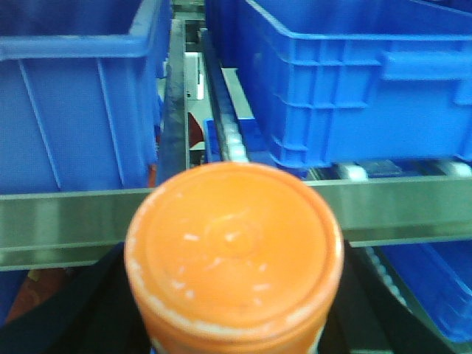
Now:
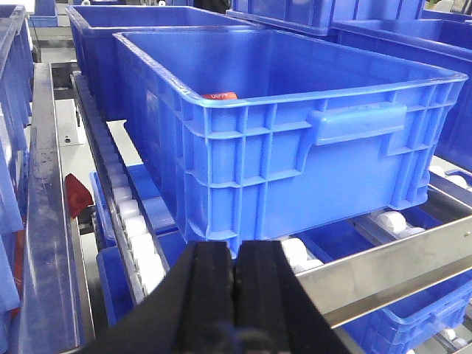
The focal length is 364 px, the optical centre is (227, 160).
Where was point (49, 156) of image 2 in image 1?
[178, 85]
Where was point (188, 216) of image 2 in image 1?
[273, 132]
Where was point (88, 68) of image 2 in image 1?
[213, 23]
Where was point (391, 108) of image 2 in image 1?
[458, 55]
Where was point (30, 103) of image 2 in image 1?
[168, 49]
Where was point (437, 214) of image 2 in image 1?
out of view
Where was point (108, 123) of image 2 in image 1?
[223, 70]
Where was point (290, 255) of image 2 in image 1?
[351, 177]
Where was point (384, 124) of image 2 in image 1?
[453, 70]
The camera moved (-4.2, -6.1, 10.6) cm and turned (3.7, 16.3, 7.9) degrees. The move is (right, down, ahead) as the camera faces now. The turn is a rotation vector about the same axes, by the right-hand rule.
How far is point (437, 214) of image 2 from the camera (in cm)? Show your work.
Match in image 1: out of view, so can't triangulate
Depth by eye ≈ 49.8 cm
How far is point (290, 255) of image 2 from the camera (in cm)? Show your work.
Match in image 1: (351, 177)
Lens distortion: small
With the camera's turn undone = (351, 177) rotated by (-3.7, -16.3, -7.9) degrees = (246, 190)
Parallax in y = 190 - 255 = -65 px
Pixels from centre = 190 - 160 = 30 px
Depth = (focal length × move down - pixels from centre × move ahead) / parallax = (364 × (-6.1) - 30 × 10.6) / (-65) = (-2220.4 - 318) / (-65) = -2538.4 / (-65) = 39.1 cm
